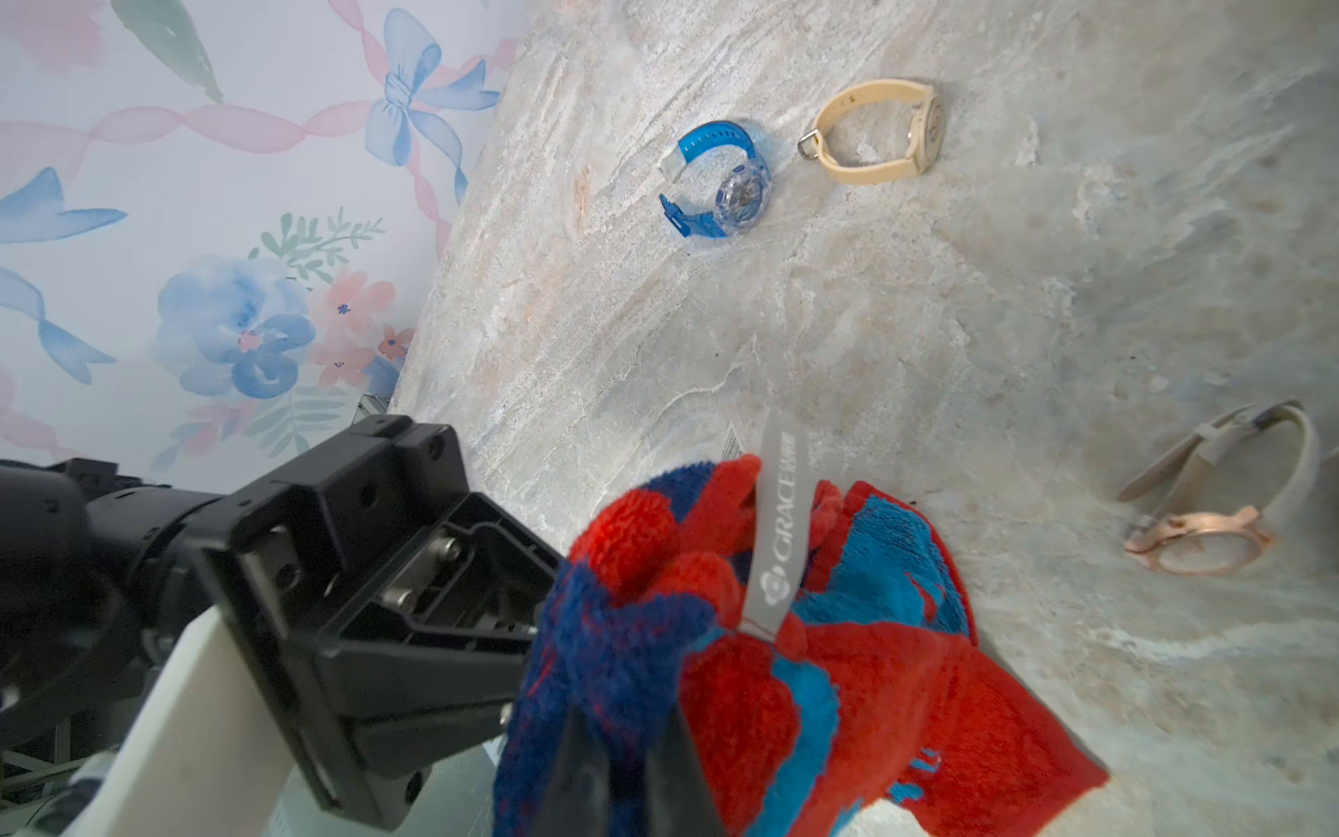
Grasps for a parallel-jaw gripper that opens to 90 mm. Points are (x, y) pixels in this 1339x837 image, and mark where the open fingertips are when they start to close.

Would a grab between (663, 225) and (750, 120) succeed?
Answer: Yes

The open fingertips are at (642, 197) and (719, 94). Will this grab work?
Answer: No

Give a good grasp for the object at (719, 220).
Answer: [[665, 231], [768, 136]]

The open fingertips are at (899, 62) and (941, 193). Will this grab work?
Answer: Yes

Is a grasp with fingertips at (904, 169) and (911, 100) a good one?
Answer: No

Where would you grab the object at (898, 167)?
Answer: [[832, 203], [916, 75]]

